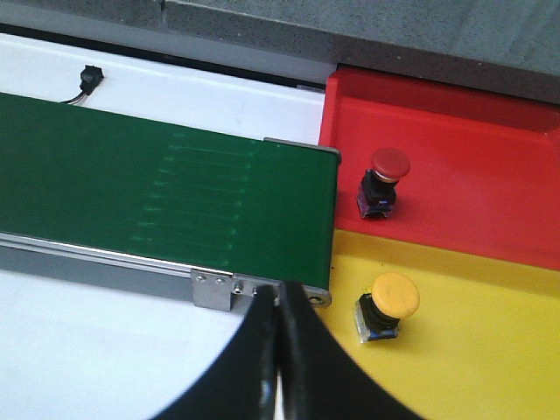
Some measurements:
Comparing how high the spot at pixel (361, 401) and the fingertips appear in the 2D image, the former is lower.
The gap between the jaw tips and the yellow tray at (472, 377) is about 0.33 metres.
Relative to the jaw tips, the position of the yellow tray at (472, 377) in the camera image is lower.
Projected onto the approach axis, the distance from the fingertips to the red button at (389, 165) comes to 0.30 metres.
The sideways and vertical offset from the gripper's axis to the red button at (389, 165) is 0.10 metres to the right and 0.04 metres down.
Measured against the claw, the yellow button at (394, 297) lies right.
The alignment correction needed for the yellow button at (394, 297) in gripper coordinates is 0.09 metres to the right and 0.12 metres down.
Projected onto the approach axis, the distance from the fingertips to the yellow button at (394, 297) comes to 0.19 metres.
